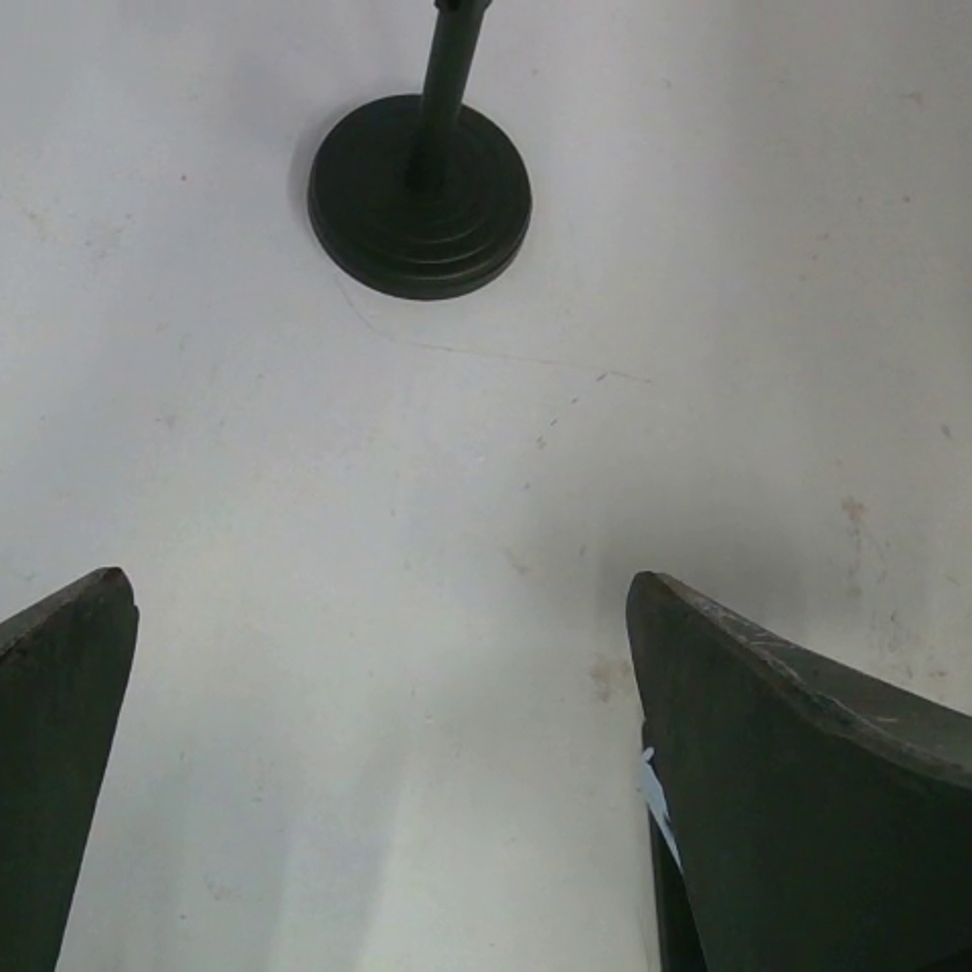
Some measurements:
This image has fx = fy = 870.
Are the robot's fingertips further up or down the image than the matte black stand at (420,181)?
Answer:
Down
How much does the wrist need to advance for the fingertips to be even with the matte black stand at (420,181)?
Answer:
30.0 cm
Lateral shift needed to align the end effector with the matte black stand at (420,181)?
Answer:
Right 2.0 cm
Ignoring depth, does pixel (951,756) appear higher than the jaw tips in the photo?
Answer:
No
